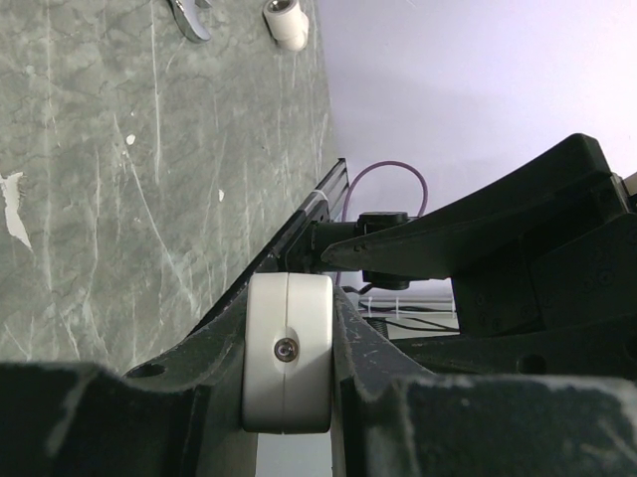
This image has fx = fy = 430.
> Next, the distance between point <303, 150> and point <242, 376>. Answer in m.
0.488 meters
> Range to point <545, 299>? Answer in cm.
17.8 centimeters
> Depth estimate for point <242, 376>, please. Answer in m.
0.093 meters
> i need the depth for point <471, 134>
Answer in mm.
705 millimeters
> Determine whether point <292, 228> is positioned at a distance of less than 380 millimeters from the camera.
No
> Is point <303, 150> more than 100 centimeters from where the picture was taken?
No
